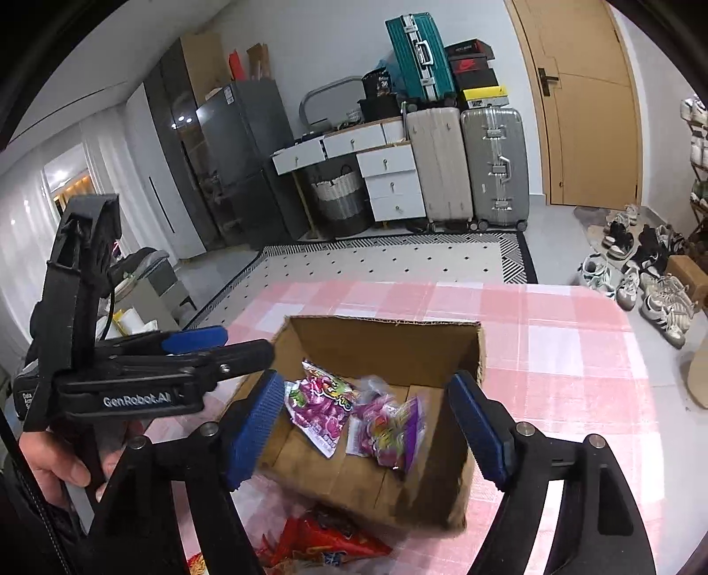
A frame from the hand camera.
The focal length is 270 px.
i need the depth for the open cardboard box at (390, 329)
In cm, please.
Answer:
24.4 centimetres
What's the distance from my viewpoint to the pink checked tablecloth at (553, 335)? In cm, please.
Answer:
30.0 centimetres
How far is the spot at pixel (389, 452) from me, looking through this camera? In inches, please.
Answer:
8.4 inches
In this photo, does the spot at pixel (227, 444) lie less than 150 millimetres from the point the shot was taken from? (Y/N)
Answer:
Y
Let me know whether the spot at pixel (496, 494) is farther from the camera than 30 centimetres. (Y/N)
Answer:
N
